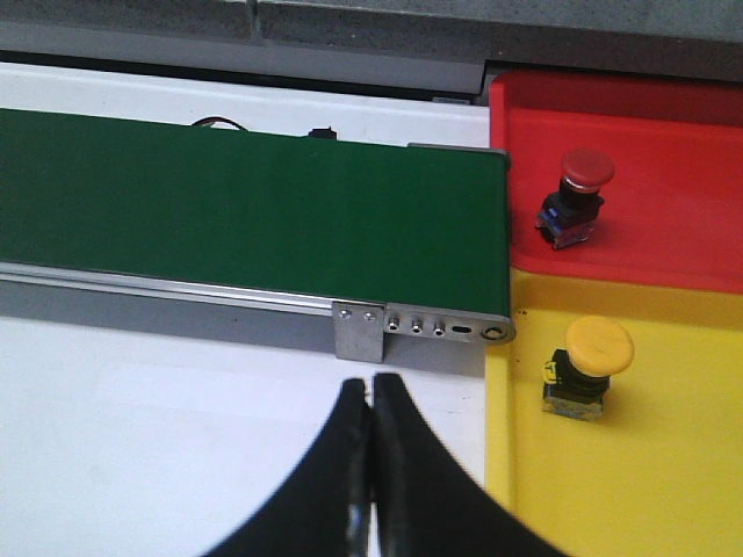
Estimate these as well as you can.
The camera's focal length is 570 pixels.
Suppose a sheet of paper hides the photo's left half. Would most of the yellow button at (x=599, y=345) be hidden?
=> No.
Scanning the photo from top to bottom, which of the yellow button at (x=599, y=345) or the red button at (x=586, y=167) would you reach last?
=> The yellow button.
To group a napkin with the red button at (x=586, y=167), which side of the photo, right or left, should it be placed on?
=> Right.
